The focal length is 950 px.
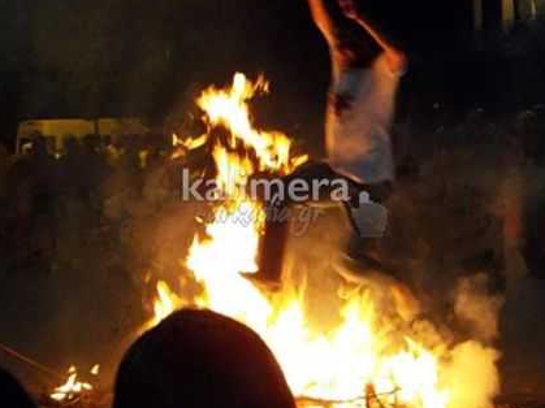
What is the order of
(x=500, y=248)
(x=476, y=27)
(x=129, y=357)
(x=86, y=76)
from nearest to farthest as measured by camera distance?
(x=129, y=357)
(x=500, y=248)
(x=86, y=76)
(x=476, y=27)

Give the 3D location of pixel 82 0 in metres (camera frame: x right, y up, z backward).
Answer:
(-2.17, 2.33, -10.89)

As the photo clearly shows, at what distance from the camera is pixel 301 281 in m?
6.17

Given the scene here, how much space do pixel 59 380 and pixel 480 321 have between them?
10.0 feet

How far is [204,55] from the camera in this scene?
35.8 ft

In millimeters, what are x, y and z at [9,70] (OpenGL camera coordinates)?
(-3775, 1916, -13704)

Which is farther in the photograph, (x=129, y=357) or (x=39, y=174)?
(x=39, y=174)

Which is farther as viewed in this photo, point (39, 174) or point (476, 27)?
point (476, 27)

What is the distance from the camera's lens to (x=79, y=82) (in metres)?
11.9

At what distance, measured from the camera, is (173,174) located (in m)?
9.00

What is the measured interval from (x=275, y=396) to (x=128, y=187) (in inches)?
380

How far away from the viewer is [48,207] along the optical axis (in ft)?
38.1

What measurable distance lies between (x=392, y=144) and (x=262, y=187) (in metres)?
0.89

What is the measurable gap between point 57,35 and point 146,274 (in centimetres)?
441

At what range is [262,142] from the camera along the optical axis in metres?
6.51

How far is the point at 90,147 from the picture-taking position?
1186 cm

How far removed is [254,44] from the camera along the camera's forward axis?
11.2 m

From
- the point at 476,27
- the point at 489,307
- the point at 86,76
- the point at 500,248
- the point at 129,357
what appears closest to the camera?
the point at 129,357

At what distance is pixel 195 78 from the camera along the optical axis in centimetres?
1098

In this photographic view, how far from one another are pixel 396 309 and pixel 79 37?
675 cm

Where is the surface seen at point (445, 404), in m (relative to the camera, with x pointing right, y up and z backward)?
(1.01, -1.17, -5.53)

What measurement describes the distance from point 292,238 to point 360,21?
68.4 inches

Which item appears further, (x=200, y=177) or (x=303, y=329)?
(x=200, y=177)
